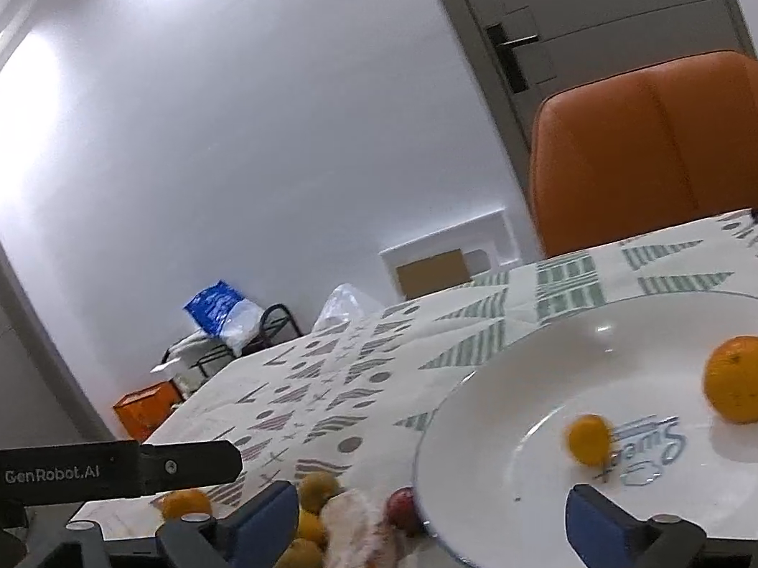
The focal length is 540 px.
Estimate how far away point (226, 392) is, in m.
0.592
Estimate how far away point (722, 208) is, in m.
0.673
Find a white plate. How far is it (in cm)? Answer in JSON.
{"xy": [495, 472], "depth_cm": 26.7}
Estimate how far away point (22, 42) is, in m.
1.648
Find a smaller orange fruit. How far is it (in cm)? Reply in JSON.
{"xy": [587, 437], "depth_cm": 24.0}
